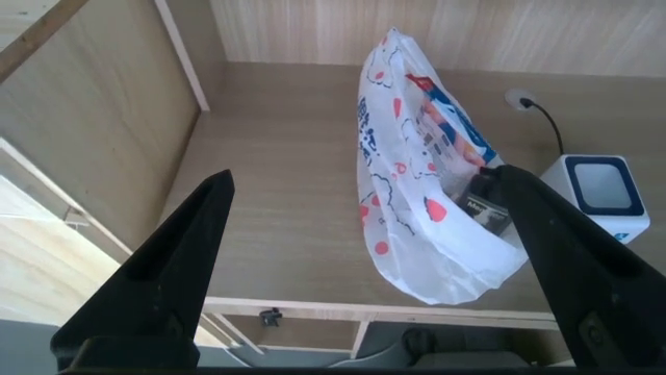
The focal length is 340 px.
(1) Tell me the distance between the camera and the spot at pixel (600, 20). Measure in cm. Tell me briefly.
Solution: Roughly 58.1 cm.
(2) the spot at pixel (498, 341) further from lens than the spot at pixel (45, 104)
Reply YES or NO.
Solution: YES.
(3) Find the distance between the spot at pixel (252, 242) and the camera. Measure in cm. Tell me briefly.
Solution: 47.6 cm or so.
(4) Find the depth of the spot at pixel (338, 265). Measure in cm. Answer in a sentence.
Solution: I'd estimate 45.8 cm.
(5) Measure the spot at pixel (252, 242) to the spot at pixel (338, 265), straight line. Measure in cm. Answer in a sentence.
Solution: The distance is about 12.3 cm.
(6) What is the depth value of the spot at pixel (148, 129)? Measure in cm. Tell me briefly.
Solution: Roughly 48.9 cm.
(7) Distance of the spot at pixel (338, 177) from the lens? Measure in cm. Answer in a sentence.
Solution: The camera is 53.9 cm from the spot at pixel (338, 177).
